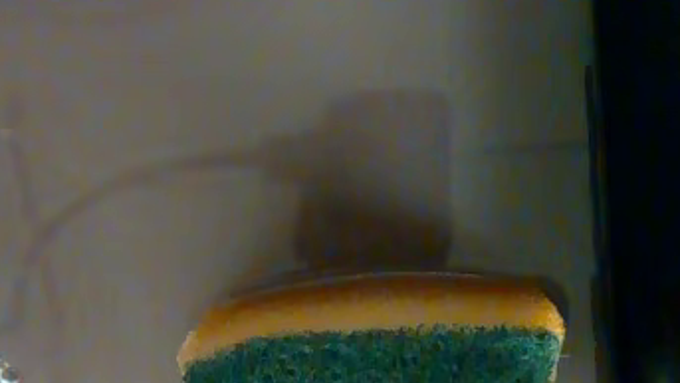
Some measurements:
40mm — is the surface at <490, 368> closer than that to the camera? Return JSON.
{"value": false}
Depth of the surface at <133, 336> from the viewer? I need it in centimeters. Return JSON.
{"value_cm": 11.7}
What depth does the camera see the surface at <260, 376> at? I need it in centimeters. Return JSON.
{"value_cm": 8.6}
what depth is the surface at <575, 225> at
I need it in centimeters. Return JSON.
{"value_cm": 11.1}
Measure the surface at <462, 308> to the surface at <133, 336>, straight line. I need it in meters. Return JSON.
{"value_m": 0.064}
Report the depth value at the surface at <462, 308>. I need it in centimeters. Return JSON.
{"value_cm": 8.5}
